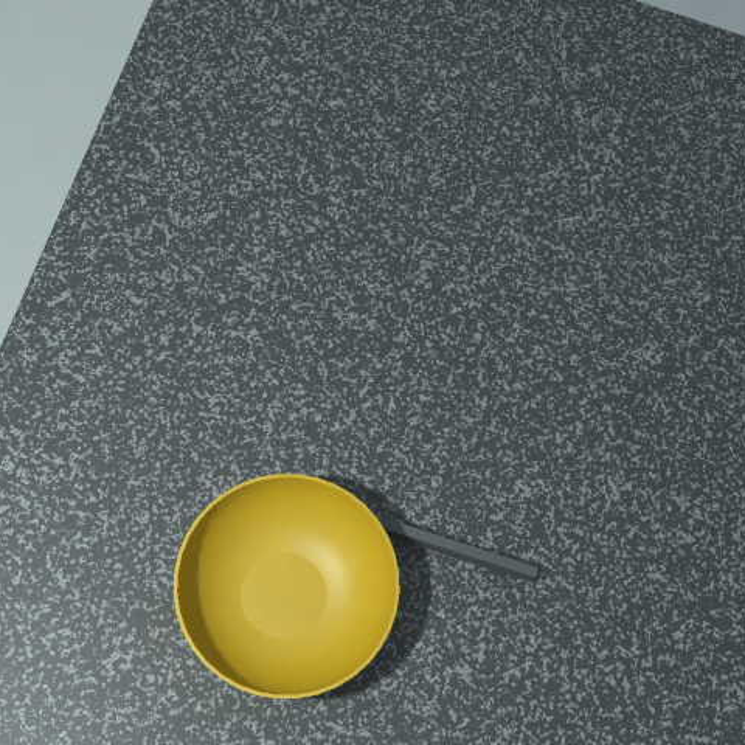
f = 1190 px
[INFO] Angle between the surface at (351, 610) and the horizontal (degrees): 35
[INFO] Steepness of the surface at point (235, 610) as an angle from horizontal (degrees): 10
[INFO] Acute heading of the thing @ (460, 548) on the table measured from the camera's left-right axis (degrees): 17
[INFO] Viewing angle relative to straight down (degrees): 22
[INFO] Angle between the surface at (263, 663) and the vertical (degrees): 53
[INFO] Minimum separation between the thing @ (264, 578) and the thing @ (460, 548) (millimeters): 18
